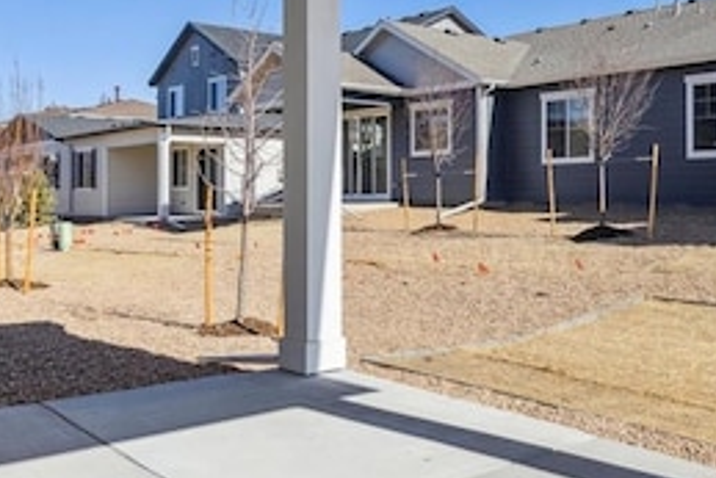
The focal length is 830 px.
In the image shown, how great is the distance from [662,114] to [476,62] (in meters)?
5.51

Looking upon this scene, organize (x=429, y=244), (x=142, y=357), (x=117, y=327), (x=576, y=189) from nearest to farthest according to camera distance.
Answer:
(x=142, y=357)
(x=117, y=327)
(x=429, y=244)
(x=576, y=189)

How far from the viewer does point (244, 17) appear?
9.72 m

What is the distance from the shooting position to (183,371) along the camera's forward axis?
658 centimetres

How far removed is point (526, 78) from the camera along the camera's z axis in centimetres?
1903

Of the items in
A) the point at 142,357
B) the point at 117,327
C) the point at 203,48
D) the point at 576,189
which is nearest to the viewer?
the point at 142,357

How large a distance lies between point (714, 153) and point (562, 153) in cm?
383

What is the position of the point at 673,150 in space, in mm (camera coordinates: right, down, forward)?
(6359, -1800, 15835)

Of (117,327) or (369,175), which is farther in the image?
(369,175)

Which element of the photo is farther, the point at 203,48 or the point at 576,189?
the point at 203,48

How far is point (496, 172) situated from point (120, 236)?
29.0 feet

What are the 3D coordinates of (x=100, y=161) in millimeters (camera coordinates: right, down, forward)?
(-7700, -2454, 28683)

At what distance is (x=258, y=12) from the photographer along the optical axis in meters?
9.65

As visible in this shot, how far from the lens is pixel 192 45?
31415 millimetres

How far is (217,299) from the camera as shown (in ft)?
36.3

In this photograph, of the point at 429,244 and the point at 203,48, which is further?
the point at 203,48

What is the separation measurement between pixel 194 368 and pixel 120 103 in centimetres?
4517

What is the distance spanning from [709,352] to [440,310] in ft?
10.8

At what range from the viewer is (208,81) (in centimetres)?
3022

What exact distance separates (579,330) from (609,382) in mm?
1961

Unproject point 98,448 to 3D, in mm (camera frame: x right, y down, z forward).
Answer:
(-1226, 1041, 4546)

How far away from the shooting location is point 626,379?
5.85 meters

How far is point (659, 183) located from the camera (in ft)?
53.0
